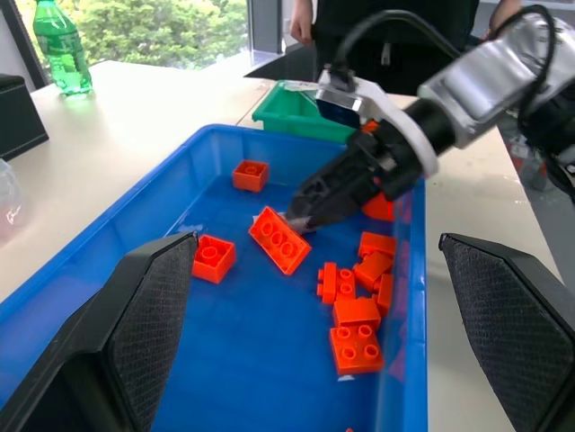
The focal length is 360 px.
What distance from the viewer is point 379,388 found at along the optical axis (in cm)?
21.5

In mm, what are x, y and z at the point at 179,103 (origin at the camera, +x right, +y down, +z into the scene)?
(-188, -197, 603)

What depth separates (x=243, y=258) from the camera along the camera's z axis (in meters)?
0.30

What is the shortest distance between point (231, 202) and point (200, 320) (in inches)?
5.58

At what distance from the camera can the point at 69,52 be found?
0.58 m

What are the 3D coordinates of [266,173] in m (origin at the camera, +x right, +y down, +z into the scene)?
(-0.025, -0.048, 0.378)

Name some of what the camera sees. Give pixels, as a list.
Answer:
- person (386, 22)

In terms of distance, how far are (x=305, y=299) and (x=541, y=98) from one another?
0.21 meters

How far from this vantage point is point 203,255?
0.28 meters

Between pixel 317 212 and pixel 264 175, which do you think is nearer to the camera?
pixel 317 212

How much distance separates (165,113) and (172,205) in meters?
0.30

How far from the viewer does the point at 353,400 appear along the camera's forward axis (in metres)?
0.21

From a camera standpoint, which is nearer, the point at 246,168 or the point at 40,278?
the point at 40,278

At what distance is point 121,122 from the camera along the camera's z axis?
54.6 cm

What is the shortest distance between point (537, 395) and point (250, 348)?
196 mm

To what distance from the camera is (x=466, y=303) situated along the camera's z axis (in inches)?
3.51

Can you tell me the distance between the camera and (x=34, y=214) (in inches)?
14.08
